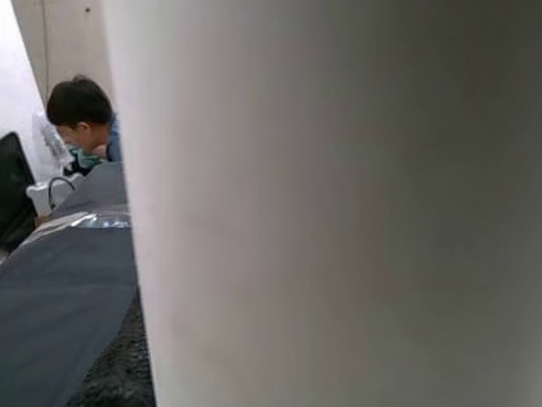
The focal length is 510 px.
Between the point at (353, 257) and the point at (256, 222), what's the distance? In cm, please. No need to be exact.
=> 1
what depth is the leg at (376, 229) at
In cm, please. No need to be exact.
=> 4
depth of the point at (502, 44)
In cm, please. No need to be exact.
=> 4
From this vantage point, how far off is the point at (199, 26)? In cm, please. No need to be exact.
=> 4
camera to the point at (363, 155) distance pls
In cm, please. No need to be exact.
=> 4
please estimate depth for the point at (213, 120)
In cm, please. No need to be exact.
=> 4
